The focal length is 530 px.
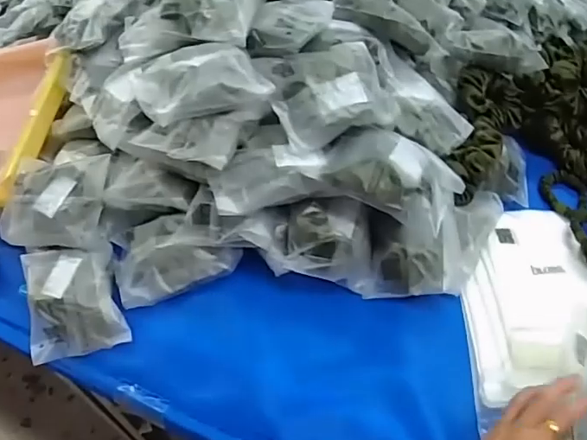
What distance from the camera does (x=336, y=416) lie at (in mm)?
455

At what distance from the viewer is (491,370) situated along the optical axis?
47.1 centimetres

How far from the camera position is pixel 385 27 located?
57.8cm

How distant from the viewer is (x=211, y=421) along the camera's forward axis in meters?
0.452

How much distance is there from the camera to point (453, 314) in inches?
20.34

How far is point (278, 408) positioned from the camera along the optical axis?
461 millimetres

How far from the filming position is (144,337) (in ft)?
1.659

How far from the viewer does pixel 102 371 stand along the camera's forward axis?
1.599 ft

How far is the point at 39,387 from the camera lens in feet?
4.050
